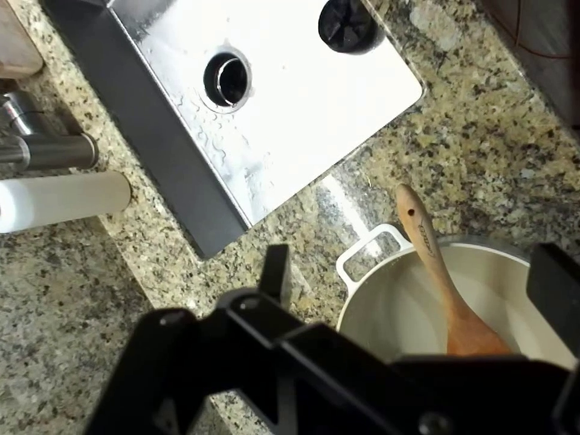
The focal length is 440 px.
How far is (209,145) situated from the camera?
31.79 inches

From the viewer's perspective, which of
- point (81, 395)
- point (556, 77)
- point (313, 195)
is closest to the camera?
point (313, 195)

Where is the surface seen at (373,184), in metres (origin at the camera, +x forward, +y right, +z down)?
(0.523, 0.100, -0.039)

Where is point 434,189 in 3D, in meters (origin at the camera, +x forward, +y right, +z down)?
(0.491, 0.165, -0.032)

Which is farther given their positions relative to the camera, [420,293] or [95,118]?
[95,118]

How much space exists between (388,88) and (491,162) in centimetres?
24.6

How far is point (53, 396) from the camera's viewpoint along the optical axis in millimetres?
578

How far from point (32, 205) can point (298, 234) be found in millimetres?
322

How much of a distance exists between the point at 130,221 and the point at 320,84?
36.4cm

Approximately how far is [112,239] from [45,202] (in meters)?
0.157

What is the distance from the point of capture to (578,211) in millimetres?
430

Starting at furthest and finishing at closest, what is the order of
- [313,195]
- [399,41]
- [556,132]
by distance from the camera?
[313,195], [399,41], [556,132]

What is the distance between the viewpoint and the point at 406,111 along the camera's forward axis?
0.494 metres

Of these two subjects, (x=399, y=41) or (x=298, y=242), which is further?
(x=298, y=242)

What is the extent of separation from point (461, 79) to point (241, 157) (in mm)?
423

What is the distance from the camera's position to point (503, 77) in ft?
1.450

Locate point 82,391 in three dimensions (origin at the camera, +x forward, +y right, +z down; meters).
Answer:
(0.603, -0.268, 0.226)

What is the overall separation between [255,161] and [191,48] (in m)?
0.229

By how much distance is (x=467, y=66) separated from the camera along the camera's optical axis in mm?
456

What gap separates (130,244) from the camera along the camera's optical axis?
71.3 cm

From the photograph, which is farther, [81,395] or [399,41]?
[81,395]

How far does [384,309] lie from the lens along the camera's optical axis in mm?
506

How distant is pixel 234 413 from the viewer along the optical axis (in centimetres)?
68.0
